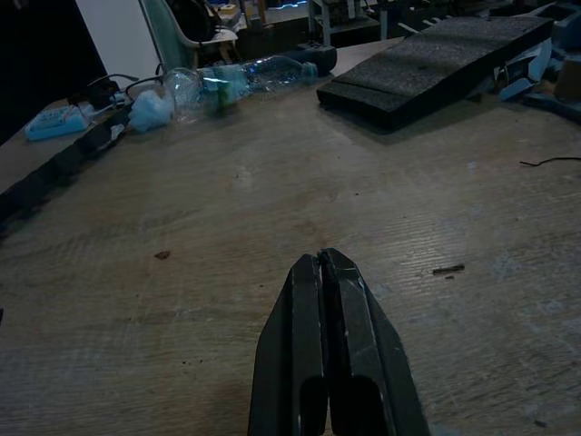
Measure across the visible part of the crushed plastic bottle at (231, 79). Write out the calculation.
True size ≈ 17.3 cm
Edges: (174, 97), (294, 60)
Apparent size = √((294 - 174)² + (97 - 60)²) = 126 px
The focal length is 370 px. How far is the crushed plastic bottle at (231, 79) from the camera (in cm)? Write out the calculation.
Depth = focal length · true size / apparent size = 370 · 17.3 / 126 = 50.8 cm
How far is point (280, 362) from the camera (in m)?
0.071
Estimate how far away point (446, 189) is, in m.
0.280
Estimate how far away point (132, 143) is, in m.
0.453
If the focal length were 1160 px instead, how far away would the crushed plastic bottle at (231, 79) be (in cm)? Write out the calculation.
Depth = focal length · true size / apparent size = 1160 · 17.3 / 126 = 159.3 cm
